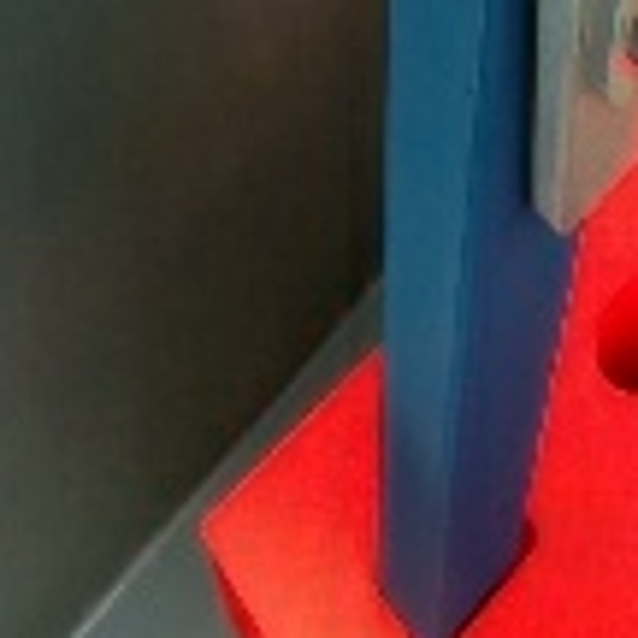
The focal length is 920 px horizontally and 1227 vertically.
Out of the point at (457, 481) and the point at (481, 168), the one further from the camera is the point at (457, 481).
Out of the point at (203, 115) and the point at (404, 186), the one further from the camera is the point at (203, 115).
Out of the point at (62, 540) and the point at (357, 304), the one further from the camera is the point at (357, 304).
The distance from the camera to the point at (280, 327) is 30.6 cm.
